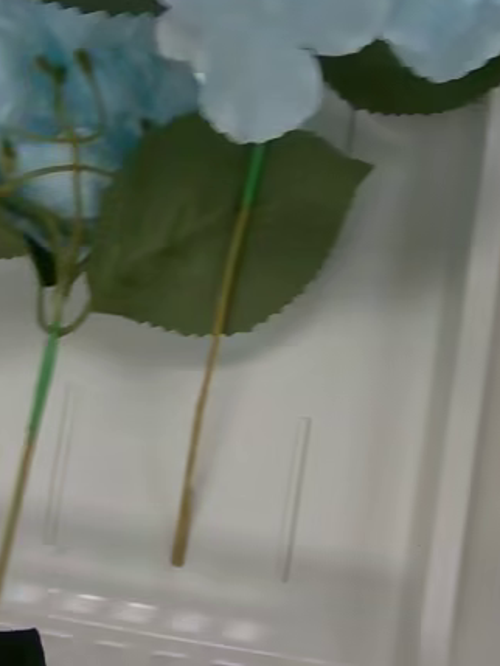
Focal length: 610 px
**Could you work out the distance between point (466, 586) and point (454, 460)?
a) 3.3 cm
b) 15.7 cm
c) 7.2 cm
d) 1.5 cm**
c)

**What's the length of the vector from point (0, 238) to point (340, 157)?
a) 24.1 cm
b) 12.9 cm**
b)

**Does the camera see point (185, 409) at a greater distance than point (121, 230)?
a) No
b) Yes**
b)

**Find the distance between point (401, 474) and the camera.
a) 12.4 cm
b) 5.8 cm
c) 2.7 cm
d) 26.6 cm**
d)

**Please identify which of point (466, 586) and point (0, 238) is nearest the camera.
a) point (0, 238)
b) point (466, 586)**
a)

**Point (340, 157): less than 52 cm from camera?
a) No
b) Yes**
b)

